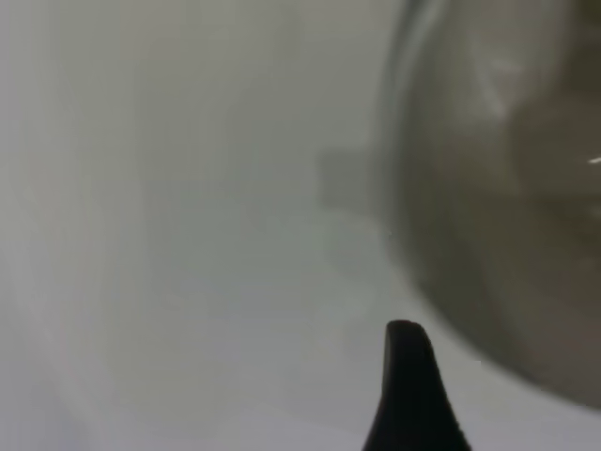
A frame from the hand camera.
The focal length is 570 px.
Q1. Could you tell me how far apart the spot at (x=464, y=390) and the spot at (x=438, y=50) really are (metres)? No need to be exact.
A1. Roughly 0.13 m

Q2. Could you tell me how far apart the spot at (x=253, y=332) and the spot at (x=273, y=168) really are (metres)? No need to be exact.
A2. Roughly 0.08 m

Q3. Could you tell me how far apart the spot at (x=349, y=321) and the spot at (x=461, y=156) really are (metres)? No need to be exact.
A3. Roughly 0.08 m

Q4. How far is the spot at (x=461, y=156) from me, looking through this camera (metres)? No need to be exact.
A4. Roughly 0.17 m

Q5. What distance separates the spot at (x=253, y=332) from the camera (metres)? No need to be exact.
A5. Roughly 0.23 m

